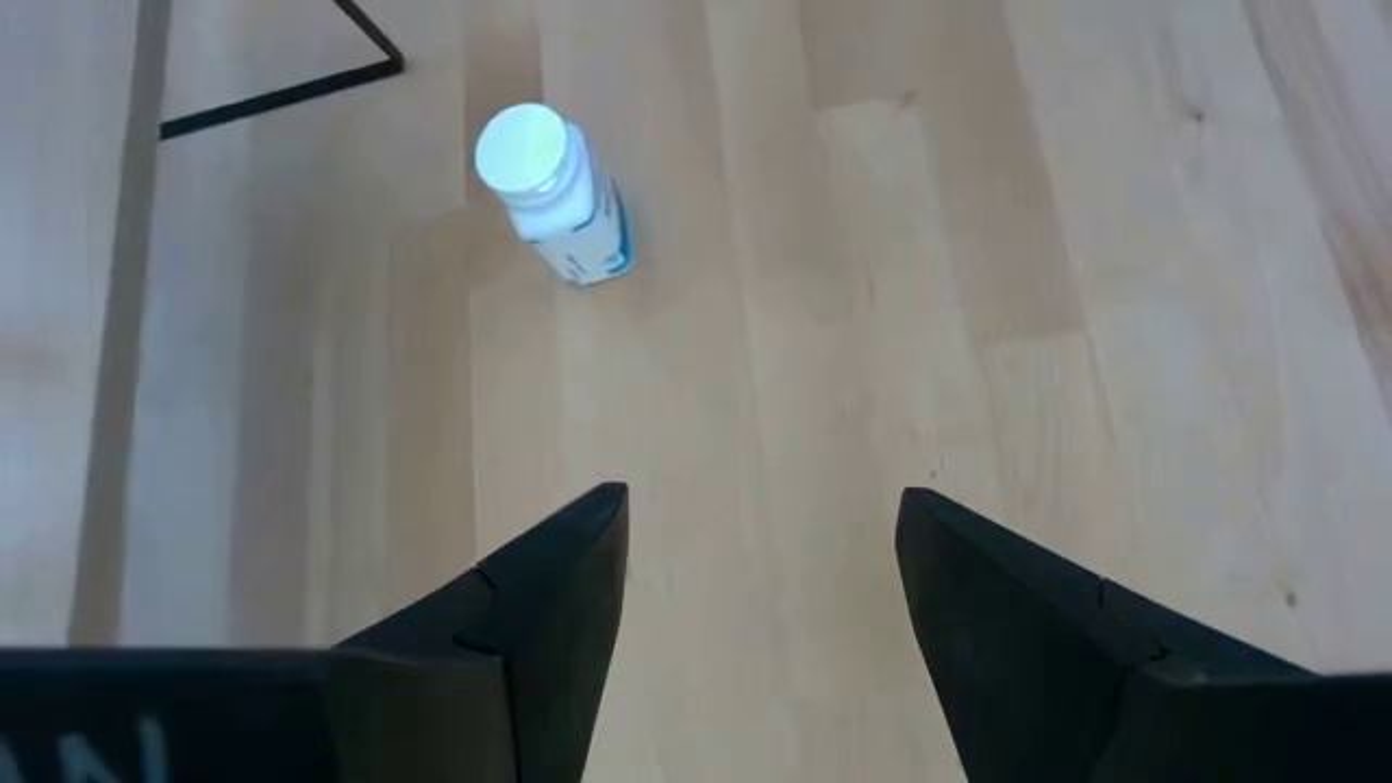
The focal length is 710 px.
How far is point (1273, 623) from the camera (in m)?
0.26
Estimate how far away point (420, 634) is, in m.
0.06
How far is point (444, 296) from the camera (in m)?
0.37
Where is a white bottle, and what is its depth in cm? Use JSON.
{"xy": [533, 162], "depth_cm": 27.1}
